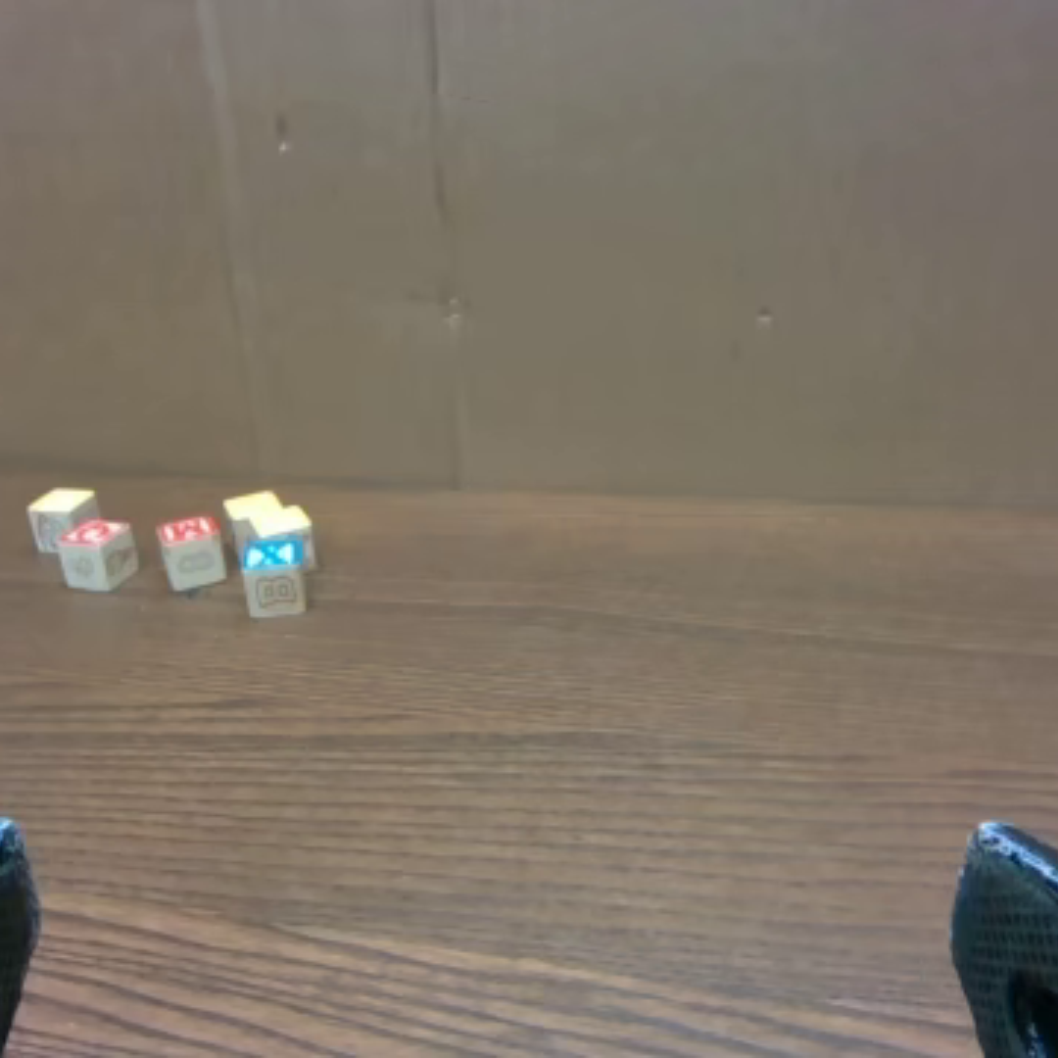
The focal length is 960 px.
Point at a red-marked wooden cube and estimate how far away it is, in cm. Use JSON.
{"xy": [95, 548], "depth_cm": 53.3}
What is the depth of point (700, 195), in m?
0.553
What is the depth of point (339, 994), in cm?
29.8
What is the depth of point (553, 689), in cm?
44.0
